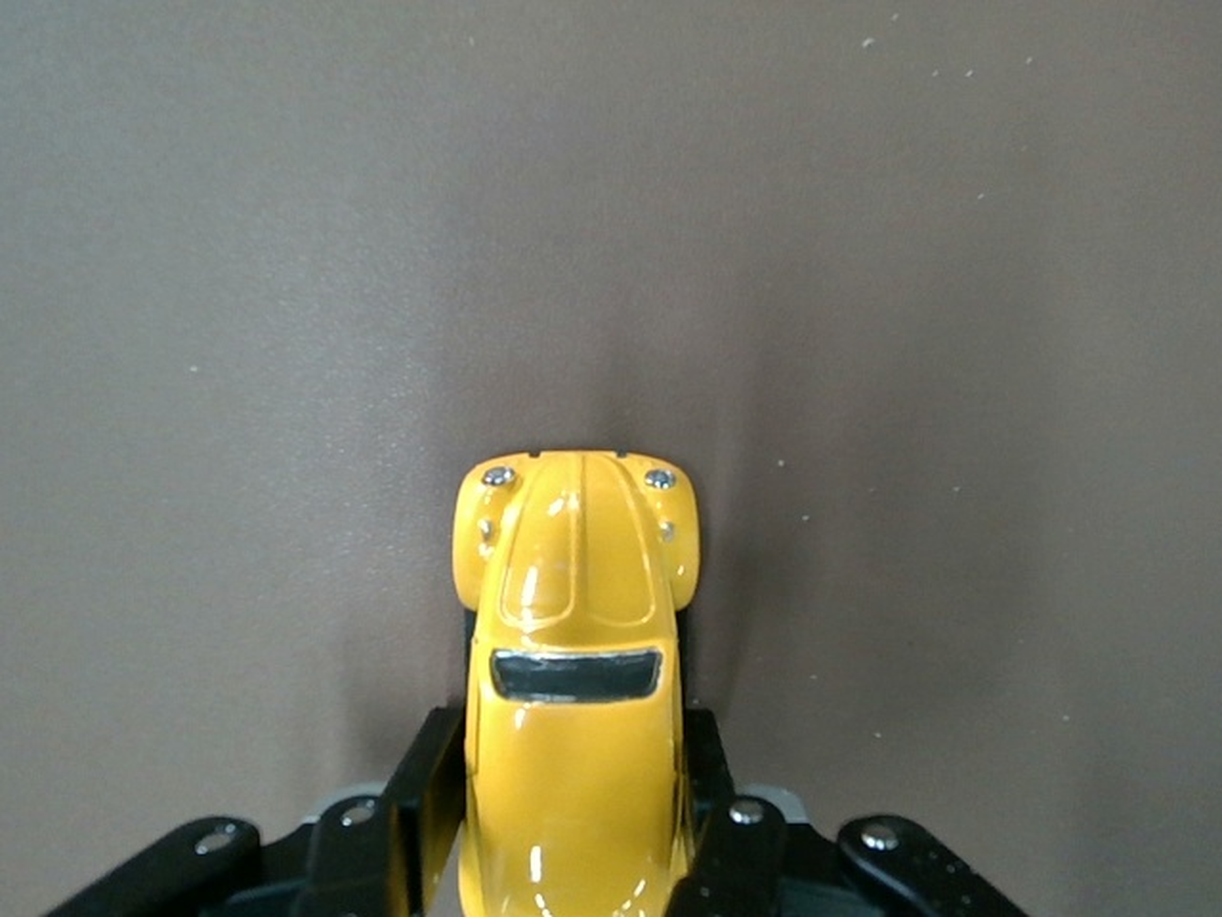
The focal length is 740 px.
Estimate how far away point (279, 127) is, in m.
0.15
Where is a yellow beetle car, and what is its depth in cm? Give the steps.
Pixel: (575, 543)
Opposite edges: (468, 683), (678, 683)
Span in pixels = 678 − 468 = 210 px
Actual span ≈ 3.6 cm
Depth = focal length × actual span / span in pixels = 740 × 3.6 / 210 = 12.7 cm
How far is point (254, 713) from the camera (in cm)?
15.7
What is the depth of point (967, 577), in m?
0.17
